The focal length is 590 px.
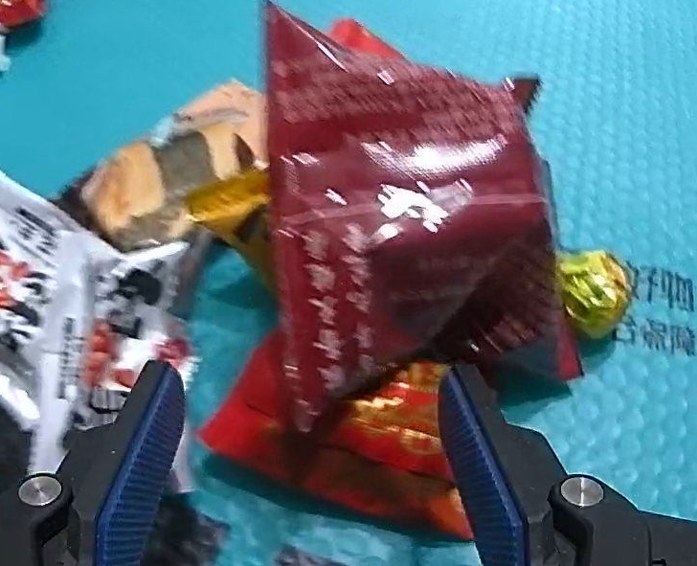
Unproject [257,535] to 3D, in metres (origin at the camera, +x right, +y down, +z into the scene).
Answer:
(-0.024, 0.069, 0.149)

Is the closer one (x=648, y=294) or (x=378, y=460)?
(x=378, y=460)

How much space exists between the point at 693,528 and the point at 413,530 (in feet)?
0.279

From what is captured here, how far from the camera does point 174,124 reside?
21.7 centimetres

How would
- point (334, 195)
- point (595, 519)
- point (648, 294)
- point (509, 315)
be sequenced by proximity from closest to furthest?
point (595, 519), point (334, 195), point (509, 315), point (648, 294)

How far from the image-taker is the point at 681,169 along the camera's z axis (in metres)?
0.218

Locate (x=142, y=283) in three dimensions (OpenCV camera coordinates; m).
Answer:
(-0.054, 0.001, 0.150)

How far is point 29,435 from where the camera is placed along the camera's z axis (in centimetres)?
16.5

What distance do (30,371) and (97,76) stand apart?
0.181 m

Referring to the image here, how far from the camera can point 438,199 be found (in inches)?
5.05

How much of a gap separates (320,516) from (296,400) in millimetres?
47

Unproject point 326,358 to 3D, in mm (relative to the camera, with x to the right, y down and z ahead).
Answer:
(-5, 16, 125)

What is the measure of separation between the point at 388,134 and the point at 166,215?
91 millimetres

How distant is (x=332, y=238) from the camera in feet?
0.406

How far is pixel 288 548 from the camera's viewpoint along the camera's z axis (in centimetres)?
14.6

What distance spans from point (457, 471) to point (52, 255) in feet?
0.472

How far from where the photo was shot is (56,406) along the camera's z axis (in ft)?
0.505

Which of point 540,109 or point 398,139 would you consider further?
point 540,109

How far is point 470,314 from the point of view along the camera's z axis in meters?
0.146

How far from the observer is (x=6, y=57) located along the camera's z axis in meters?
0.298

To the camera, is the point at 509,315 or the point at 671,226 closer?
the point at 509,315

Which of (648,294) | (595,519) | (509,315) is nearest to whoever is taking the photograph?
(595,519)
